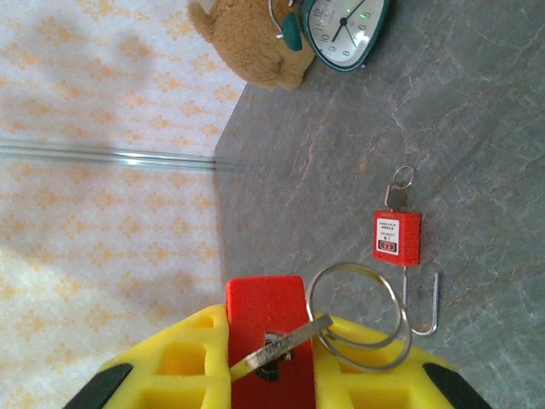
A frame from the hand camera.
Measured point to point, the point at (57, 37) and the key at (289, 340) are 67.9 centimeters apart.
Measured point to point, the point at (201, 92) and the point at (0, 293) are 58.7 centimeters apart.
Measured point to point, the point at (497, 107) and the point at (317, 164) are 23.5 centimeters apart.
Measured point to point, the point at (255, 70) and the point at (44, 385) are 71.7 centimeters apart.
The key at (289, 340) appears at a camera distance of 6.6 centimeters.
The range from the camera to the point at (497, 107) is 22.9 centimeters.
